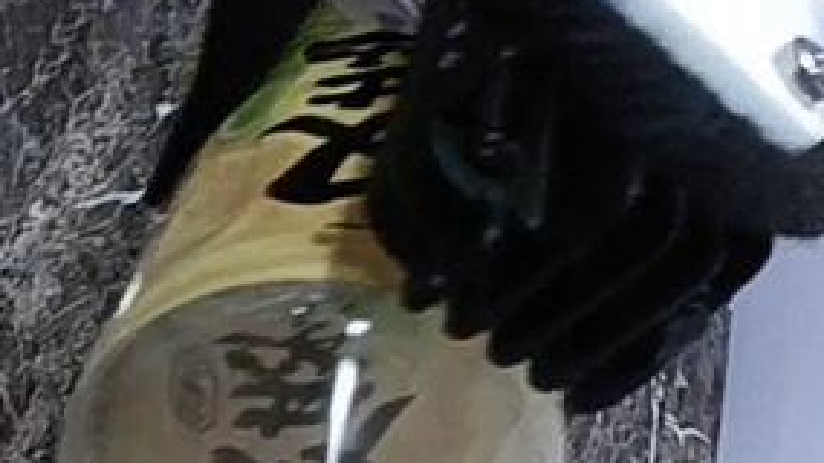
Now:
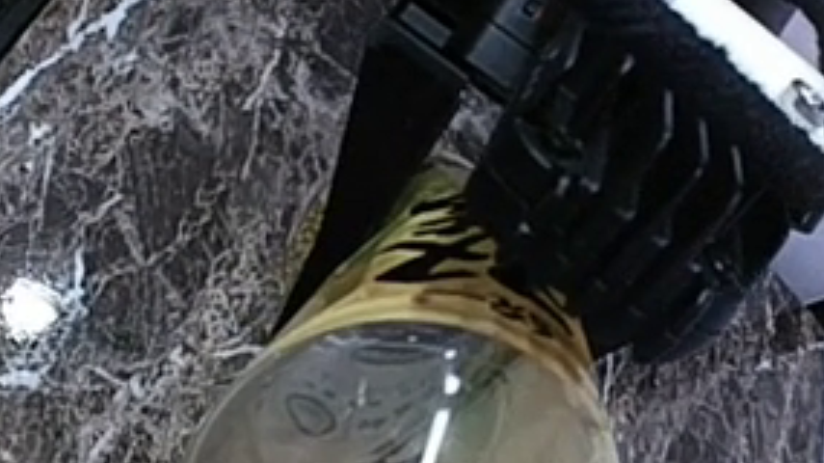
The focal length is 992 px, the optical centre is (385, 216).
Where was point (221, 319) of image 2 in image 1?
[84, 166]
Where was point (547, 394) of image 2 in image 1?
moved
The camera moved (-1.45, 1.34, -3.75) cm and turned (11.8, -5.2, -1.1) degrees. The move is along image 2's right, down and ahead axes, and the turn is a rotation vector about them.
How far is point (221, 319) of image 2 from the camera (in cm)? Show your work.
In image 1: (84, 166)
Lens distortion: too large to triangulate
Estimated depth ≈ 44.6 cm
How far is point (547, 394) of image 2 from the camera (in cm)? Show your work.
In image 1: it moved, so can't triangulate
Estimated depth ≈ 11.7 cm
